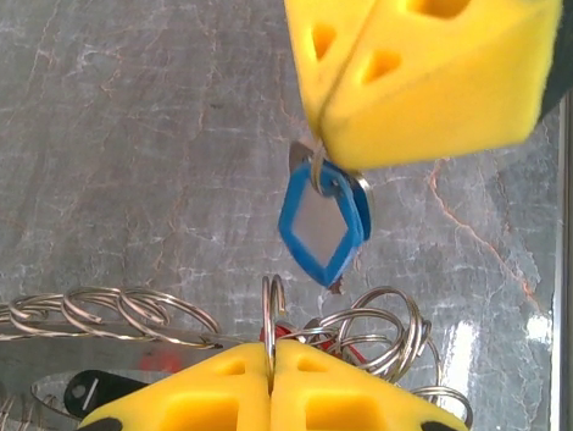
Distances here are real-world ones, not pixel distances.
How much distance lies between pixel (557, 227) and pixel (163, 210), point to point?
About 0.24 m
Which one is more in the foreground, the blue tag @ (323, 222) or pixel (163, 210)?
The blue tag @ (323, 222)
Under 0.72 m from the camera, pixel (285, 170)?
Yes
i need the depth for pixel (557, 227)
About 0.30 m
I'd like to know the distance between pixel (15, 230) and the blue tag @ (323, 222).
About 0.22 m
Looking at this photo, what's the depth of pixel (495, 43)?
About 0.07 m
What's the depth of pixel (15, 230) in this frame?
About 0.26 m
